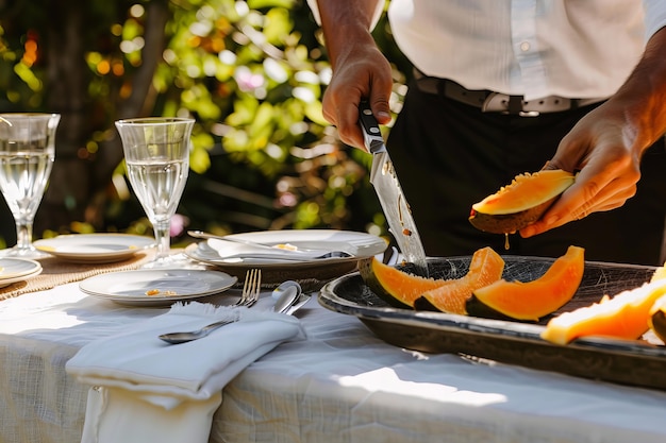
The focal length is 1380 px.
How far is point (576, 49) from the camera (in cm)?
198.3
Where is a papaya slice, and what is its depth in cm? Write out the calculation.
Pixel: (531, 291)
Edges: (470, 314), (583, 270)
Size in pixels = sqrt((583 - 470)^2 + (314 - 270)^2) = 121 px
Real size ≈ 12.3 cm
Distance from the camera = focal length * real size / size in pixels = 1380 * 12.3 / 121 = 140.3 cm
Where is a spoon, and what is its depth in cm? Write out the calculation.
Pixel: (280, 306)
Edges: (167, 342), (300, 291)
Size in pixels = sqrt((300 - 167)^2 + (342 - 291)^2) = 142 px
Real size ≈ 15.8 cm
Distance from the camera = focal length * real size / size in pixels = 1380 * 15.8 / 142 = 153.5 cm
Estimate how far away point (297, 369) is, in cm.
131.7
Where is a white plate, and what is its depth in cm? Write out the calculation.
Pixel: (292, 266)
Edges: (187, 255), (385, 246)
Size in pixels = sqrt((385 - 187)^2 + (255 - 246)^2) = 198 px
Real size ≈ 24.6 cm
Distance from the camera = focal length * real size / size in pixels = 1380 * 24.6 / 198 = 171.5 cm
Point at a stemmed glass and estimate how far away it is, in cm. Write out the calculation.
Pixel: (157, 173)
Edges: (152, 117), (167, 267)
Size in pixels = sqrt((167 - 152)^2 + (267 - 117)^2) = 151 px
Real size ≈ 18.9 cm
Distance from the camera = focal length * real size / size in pixels = 1380 * 18.9 / 151 = 172.7 cm
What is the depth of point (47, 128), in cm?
181.3
